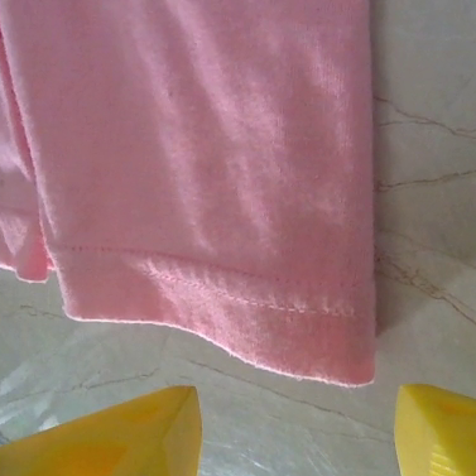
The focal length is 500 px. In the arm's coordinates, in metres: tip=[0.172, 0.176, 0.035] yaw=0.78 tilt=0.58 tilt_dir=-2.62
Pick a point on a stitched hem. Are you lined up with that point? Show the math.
Stitched hem: at (287, 332)
Going straight down, the gripper lands at: (344, 359)
Error right in the image ≈ -0.013 m
Error up in the image ≈ 0.003 m
Image right, in the arm's axes = (cos(yaw), sin(yaw)) = (cos(0.78), sin(0.78)) = (0.711, 0.703)
Image up, in the arm's axes = (-sin(yaw), cos(yaw)) = (-0.703, 0.711)
Move = error right * image right + error up * image up = -0.013 * (0.711, 0.703) + 0.003 * (-0.703, 0.711) = (-0.011, -0.007) m
Target = tip + move = (0.172, 0.176) + (-0.011, -0.007) = (0.161, 0.169) m
Length of the move = sqrt((-0.011)^2 + (-0.007)^2) = 0.013 m
Lined up (within 0.02 m)? 0.013 < 0.02, so yes
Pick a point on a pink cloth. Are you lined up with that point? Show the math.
Pink cloth: at (130, 99)
Going straight down, the gripper lands at: (344, 359)
Error right in the image ≈ -0.064 m
Error up in the image ≈ 0.053 m
Image right, in the arm's axes = (cos(yaw), sin(yaw)) = (cos(0.78), sin(0.78)) = (0.711, 0.703)
Image up, in the arm's axes = (-sin(yaw), cos(yaw)) = (-0.703, 0.711)
Move = error right * image right + error up * image up = -0.064 * (0.711, 0.703) + 0.053 * (-0.703, 0.711) = (-0.083, -0.007) m
Target = tip + move = (0.172, 0.176) + (-0.083, -0.007) = (0.089, 0.169) m
Length of the move = sqrt((-0.083)^2 + (-0.007)^2) = 0.083 m
Lined up (within 0.02 m)? 0.083 >= 0.02, so no
